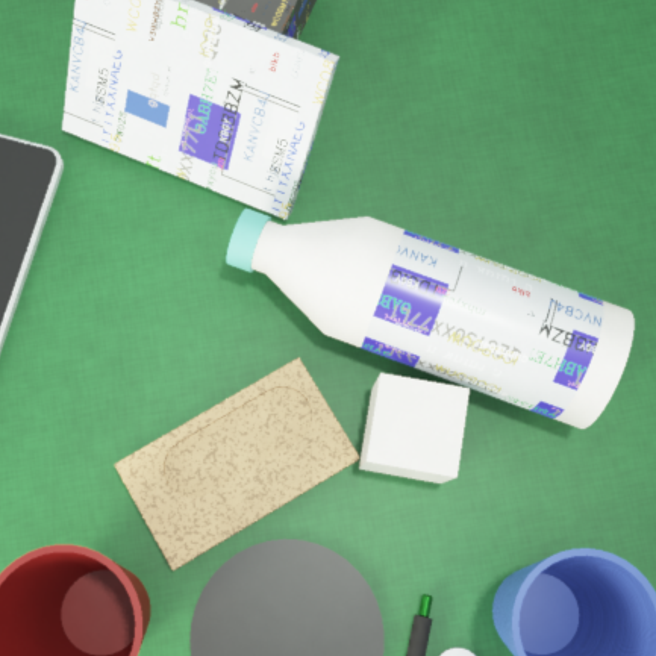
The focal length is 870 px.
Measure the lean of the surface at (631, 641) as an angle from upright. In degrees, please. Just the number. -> 8
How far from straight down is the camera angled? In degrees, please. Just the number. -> 14
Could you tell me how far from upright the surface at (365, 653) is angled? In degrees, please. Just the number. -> 90
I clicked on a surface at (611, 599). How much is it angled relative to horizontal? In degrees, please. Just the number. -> 82
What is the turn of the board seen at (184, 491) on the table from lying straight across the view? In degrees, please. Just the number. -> 31
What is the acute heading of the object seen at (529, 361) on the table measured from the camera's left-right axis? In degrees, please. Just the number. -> 20
